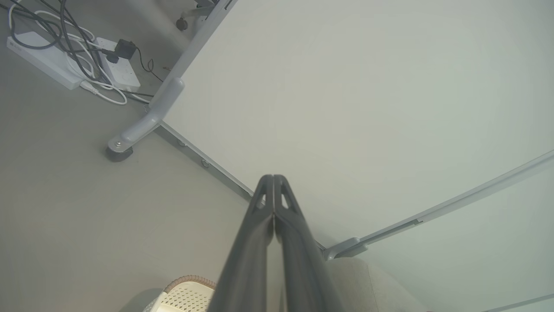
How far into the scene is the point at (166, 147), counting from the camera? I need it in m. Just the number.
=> 0.753
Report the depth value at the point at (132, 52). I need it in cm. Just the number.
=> 80.2
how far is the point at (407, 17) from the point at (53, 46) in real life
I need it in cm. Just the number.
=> 100.8
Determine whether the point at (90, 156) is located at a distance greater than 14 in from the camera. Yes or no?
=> yes
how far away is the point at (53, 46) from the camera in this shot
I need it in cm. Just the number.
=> 59.9
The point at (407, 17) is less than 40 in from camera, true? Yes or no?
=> yes
